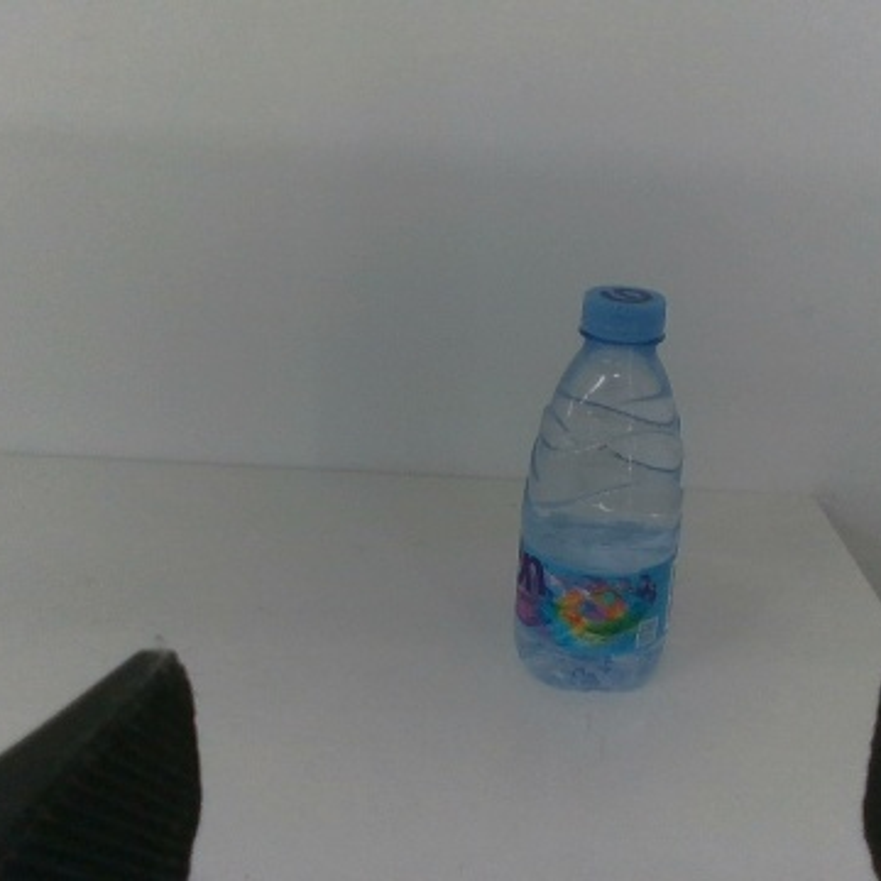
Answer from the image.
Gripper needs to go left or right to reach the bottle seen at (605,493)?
Right.
